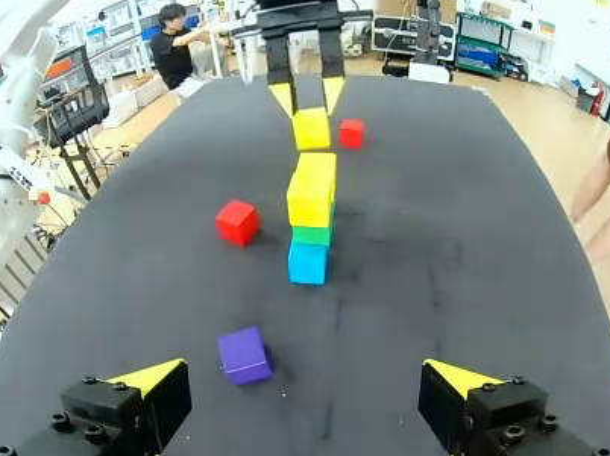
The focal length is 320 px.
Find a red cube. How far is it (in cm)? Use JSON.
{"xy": [237, 221], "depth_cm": 29.8}
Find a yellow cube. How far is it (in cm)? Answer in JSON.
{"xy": [311, 123], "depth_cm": 27.2}
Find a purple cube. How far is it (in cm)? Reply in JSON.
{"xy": [240, 347], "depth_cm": 21.2}
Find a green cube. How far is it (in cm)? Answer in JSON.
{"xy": [317, 237], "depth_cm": 26.0}
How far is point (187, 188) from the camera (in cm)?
39.3
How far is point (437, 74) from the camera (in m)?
2.019
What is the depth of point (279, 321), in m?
0.259
